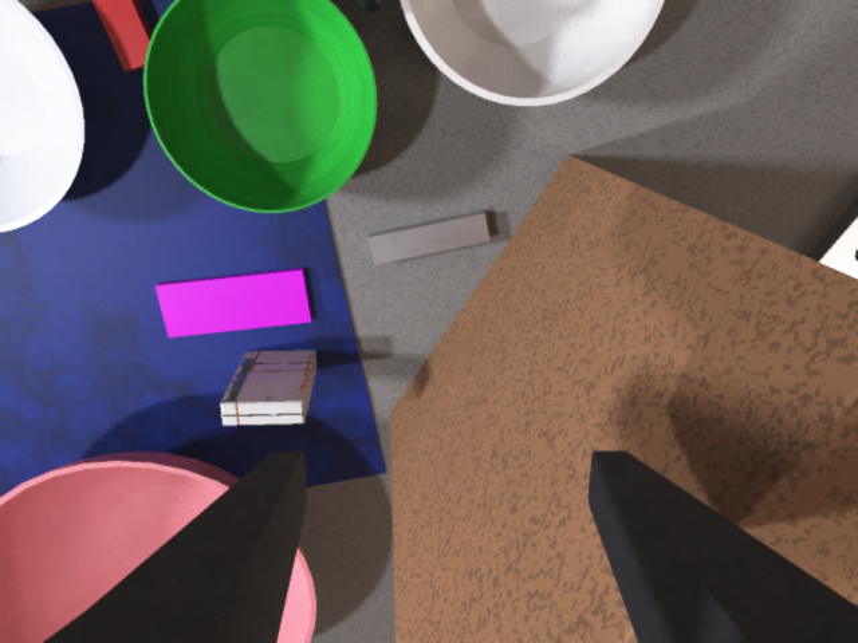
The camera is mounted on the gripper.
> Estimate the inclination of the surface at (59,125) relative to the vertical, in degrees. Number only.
43
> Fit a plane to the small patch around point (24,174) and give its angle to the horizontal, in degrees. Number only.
47
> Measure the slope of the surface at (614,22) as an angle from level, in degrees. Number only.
60
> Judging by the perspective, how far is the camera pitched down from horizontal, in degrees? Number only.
68
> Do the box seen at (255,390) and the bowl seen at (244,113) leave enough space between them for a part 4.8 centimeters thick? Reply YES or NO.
YES
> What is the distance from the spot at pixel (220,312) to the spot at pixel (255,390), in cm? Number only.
5.4
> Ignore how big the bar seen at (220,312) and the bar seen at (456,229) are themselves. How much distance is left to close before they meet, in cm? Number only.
3.7
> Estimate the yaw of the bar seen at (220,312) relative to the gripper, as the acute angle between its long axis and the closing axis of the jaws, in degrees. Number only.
6
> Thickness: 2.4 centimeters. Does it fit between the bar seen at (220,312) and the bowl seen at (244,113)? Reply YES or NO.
YES
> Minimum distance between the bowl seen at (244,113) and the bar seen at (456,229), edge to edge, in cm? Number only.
3.7
